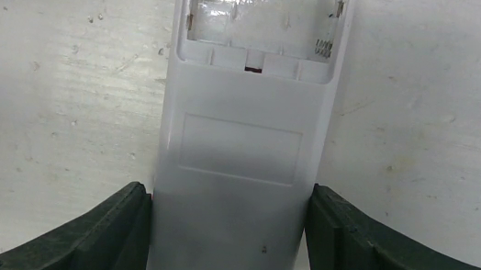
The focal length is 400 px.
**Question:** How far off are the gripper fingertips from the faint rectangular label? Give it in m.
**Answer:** about 0.026 m

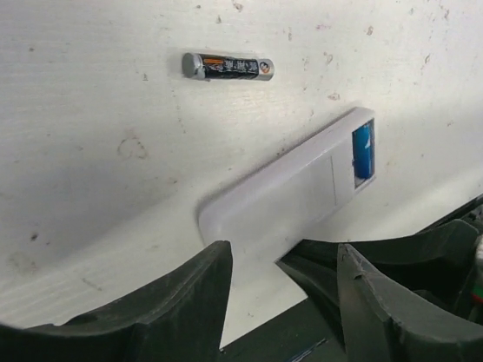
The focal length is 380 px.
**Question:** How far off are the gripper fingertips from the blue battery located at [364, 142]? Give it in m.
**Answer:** about 0.115 m

